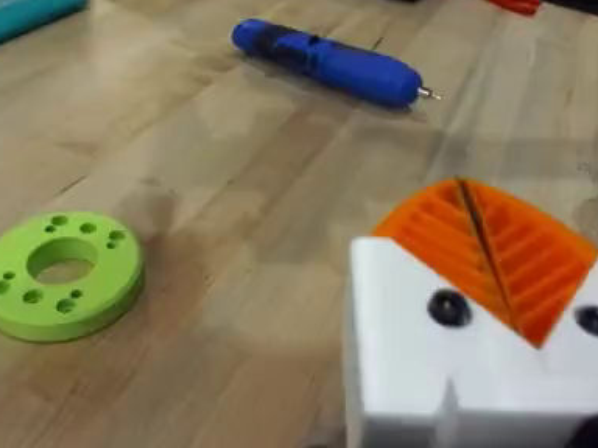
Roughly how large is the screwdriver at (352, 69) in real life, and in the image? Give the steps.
Actual size: about 22.8 cm
Opposite edges: (234, 30), (440, 99)
Apparent size = sqrt((440 - 234)^2 + (99 - 30)^2) = 217 px
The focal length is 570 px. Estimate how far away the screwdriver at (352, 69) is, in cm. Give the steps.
Depth = focal length * actual size / apparent size = 570 * 22.8 / 217 = 59.9 cm
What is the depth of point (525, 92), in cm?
64.4
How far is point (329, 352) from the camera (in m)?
0.334
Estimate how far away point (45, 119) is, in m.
0.478
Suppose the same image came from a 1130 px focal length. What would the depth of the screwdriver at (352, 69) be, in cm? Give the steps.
Depth = focal length * actual size / apparent size = 1130 * 22.8 / 217 = 118.7 cm
